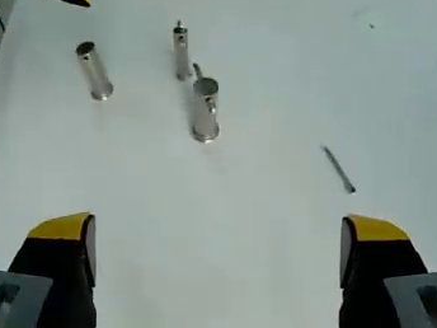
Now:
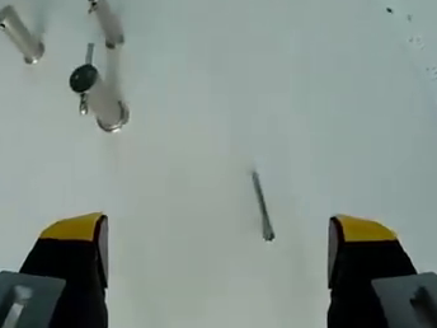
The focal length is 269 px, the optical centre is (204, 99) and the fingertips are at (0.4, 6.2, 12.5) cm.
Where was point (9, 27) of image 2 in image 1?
[90, 61]
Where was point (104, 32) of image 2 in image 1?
[176, 64]
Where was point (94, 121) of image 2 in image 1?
[192, 138]
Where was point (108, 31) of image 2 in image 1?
[180, 63]
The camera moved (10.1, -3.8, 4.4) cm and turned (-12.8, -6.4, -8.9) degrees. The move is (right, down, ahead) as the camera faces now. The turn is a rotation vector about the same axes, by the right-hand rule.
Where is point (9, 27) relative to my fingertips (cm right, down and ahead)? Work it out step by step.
Same point in image 1: (90, 61)
Lens distortion: too large to triangulate
Depth by eye ≈ 18.1 cm
Right of the camera ≈ -16.9 cm
Down from the camera ≈ -6.2 cm
From the fingertips = (right, down, depth) - fingertips = (-16.9, -6.2, 18.1) - (0.4, 6.2, 12.5) = (-17.3, -12.4, 5.6) cm
Is that point where the fingertips would close? no
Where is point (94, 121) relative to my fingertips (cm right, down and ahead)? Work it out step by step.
Same point in image 1: (192, 138)
Lens distortion: small
Corrected for the turn = (192, 138) rotated by (12.8, 6.4, 8.9) degrees = (221, 78)
Shift in x = 221 - 94 = 127 px
Pixels from centre = 221 - 204 = 17 px
Depth = (focal length × move right - pixels from centre × move ahead) / shift = (269 × 10.1 - 17 × 4.4) / 127 = (2716.9 - 74.8) / 127 = 2642.1 / 127 = 20.8 cm
Right of the camera ≈ -9.1 cm
Down from the camera ≈ 1.8 cm
From the fingertips = (right, down, depth) - fingertips = (-9.1, 1.8, 20.8) - (0.4, 6.2, 12.5) = (-9.5, -4.4, 8.3) cm
Is that point where the fingertips would close? no
